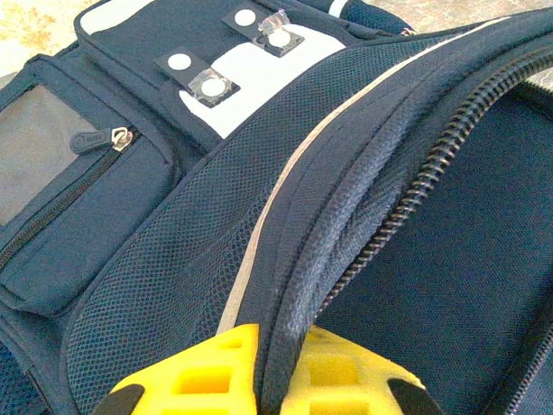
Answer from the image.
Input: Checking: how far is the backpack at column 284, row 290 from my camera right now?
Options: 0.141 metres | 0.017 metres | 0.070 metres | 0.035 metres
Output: 0.070 metres
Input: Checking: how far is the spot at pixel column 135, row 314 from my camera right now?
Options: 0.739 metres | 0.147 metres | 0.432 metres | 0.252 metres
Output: 0.147 metres
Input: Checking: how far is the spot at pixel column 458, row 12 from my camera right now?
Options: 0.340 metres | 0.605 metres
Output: 0.340 metres
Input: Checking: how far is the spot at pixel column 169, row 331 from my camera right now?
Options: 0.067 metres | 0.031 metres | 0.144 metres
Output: 0.144 metres
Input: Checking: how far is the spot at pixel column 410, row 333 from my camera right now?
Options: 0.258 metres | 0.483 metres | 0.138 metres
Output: 0.138 metres
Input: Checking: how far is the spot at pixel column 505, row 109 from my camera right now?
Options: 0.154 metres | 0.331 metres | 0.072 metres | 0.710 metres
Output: 0.154 metres
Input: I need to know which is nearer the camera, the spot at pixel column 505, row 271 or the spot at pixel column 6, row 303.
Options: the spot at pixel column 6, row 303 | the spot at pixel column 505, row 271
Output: the spot at pixel column 505, row 271
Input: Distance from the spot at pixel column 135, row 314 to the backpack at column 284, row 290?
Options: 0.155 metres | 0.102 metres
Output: 0.102 metres
